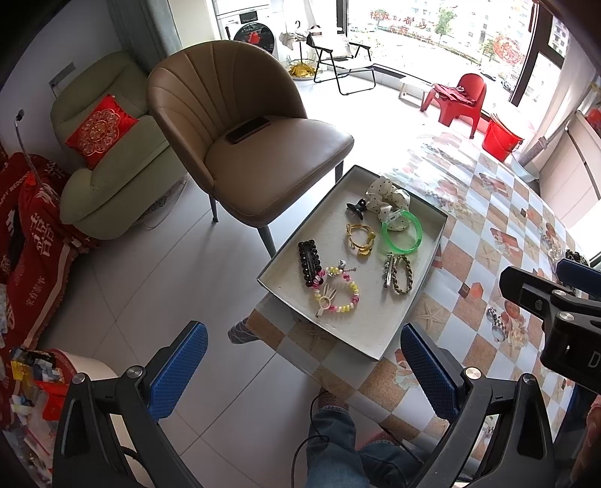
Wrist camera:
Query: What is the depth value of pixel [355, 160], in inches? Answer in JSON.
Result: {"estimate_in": 50}
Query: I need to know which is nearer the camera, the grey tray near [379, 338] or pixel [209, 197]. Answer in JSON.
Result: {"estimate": "grey tray near [379, 338]"}
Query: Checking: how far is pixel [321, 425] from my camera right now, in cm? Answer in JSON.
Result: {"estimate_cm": 59}
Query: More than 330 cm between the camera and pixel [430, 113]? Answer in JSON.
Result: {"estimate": false}
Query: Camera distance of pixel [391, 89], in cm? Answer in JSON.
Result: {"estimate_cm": 172}
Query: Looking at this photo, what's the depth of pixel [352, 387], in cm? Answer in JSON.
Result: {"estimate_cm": 29}
